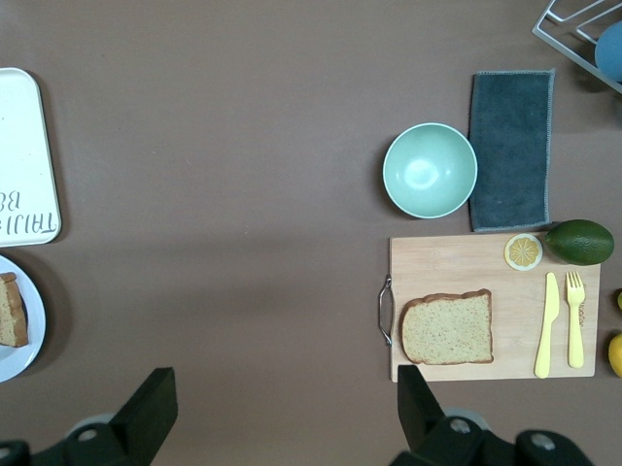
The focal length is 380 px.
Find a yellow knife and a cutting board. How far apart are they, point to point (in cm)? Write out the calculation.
Yellow knife: pixel (551, 305), depth: about 59.2 cm
Cutting board: pixel (437, 264), depth: about 58.7 cm
Gap across the image: about 19.5 cm
Depth gap = 59.2 - 58.7 = 0.5 cm
Distance = sqrt(gap across the image^2 + depth gap^2) = sqrt(19.5^2 + 0.5^2) = 19.5 cm
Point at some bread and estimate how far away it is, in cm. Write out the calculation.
Position in the image: (445, 329)
Edges: (399, 330), (490, 325)
Apparent size = sqrt((490 - 399)^2 + (330 - 325)^2) = 91 px
Actual size: about 14.0 cm
Depth = focal length * actual size / apparent size = 380 * 14.0 / 91 = 58.5 cm
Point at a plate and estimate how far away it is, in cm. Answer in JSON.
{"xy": [16, 359], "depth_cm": 58.0}
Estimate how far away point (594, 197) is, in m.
0.583
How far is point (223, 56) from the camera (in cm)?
56.0
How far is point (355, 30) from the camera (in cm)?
55.6
